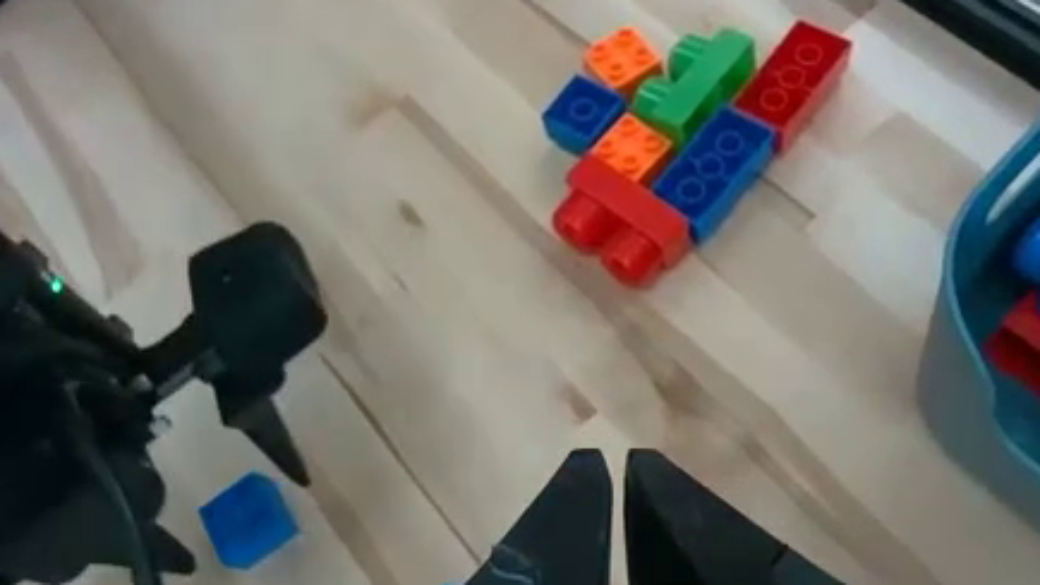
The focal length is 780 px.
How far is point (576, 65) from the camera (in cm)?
44.2
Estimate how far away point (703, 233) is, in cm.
37.8
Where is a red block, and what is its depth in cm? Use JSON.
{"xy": [784, 97], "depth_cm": 38.7}
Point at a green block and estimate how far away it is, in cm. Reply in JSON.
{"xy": [710, 70], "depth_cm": 38.5}
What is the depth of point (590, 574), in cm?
7.0
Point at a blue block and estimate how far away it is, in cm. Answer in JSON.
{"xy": [720, 161], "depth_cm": 37.9}
